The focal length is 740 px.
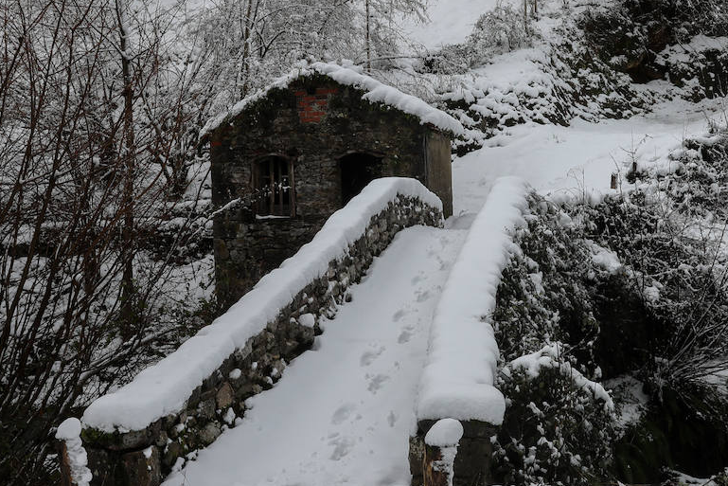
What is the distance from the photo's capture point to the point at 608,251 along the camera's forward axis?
11.8 meters

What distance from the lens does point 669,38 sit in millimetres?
22394

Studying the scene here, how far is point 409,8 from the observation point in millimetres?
17831

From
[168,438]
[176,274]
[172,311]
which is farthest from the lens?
[176,274]

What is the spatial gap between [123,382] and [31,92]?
212 inches

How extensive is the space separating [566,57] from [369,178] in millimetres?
10490

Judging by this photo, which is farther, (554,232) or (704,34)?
(704,34)

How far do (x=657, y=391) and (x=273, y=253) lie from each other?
6.79m

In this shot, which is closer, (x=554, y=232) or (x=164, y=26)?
(x=554, y=232)

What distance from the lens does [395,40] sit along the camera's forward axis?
65.8 feet

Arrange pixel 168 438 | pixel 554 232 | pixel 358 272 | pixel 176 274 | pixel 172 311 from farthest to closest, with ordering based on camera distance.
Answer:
pixel 176 274 → pixel 172 311 → pixel 554 232 → pixel 358 272 → pixel 168 438

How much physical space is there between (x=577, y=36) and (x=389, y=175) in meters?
11.7

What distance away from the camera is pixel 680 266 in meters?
11.4

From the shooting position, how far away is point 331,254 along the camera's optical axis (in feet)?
25.8

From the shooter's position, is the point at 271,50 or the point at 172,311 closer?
the point at 172,311

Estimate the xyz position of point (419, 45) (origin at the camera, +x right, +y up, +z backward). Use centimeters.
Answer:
(159, 556, -2056)

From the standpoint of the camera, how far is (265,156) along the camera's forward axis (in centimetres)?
1338

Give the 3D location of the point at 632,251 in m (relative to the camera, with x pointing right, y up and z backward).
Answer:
(4.45, -0.14, -11.96)

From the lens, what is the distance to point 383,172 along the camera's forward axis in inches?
517

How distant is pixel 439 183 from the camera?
13.7m

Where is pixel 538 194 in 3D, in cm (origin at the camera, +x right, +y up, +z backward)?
(260, 72, -1082)

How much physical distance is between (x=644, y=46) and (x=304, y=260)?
18397 millimetres

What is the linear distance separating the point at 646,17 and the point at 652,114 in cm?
383
